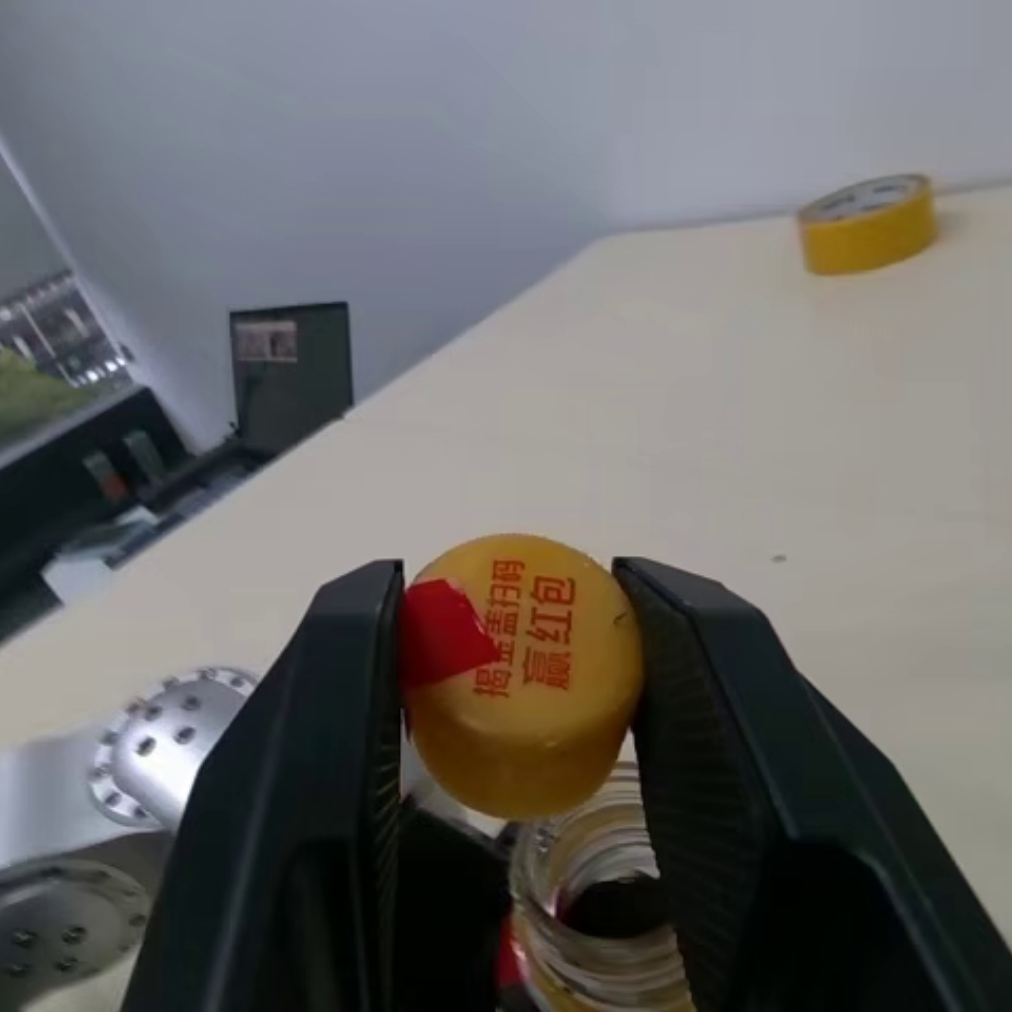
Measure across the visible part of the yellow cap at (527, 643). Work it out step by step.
Actual size: about 3.1 cm
Edges: (512, 817), (537, 536)
Size in pixels = sqrt((537 - 512)^2 + (817 - 536)^2) = 282 px
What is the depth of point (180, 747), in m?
0.22
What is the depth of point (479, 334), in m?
0.83
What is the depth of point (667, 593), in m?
0.09
